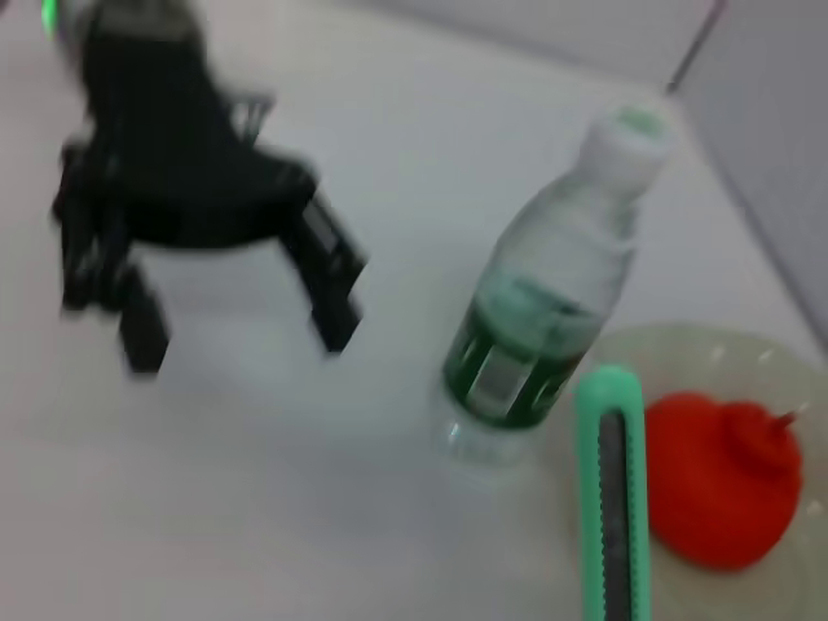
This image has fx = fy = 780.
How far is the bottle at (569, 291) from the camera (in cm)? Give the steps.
Actual size ≈ 5.9 cm
Opposite edges: (493, 255), (611, 311)
Size in pixels = √((611 - 493)² + (311 - 255)²) = 131 px
Distance from the camera = focal length × actual size / size in pixels = 780 × 5.9 / 131 = 35.1 cm
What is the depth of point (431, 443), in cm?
41.4
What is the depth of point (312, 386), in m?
0.418
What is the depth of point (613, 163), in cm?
30.9
